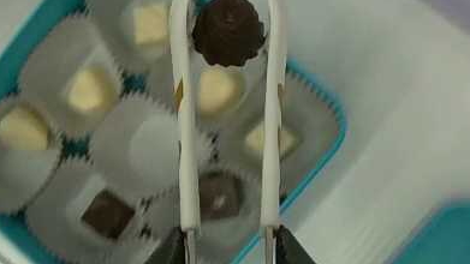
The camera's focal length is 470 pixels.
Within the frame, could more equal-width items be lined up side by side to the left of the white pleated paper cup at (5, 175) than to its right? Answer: No.
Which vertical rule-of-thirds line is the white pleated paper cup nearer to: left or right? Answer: Left.
